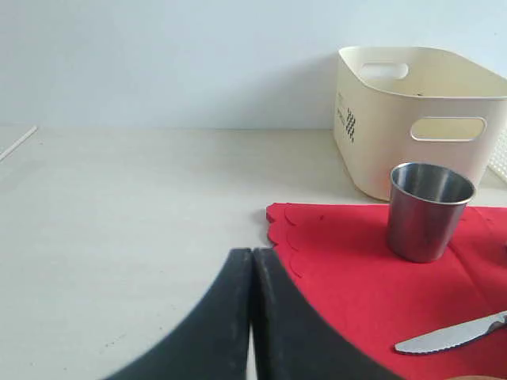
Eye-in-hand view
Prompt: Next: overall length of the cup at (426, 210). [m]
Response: 0.102 meters

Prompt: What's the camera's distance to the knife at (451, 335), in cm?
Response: 31.4 centimeters

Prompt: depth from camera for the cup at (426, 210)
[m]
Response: 0.359 meters

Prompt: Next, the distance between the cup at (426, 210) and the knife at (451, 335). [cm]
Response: 10.5 centimeters

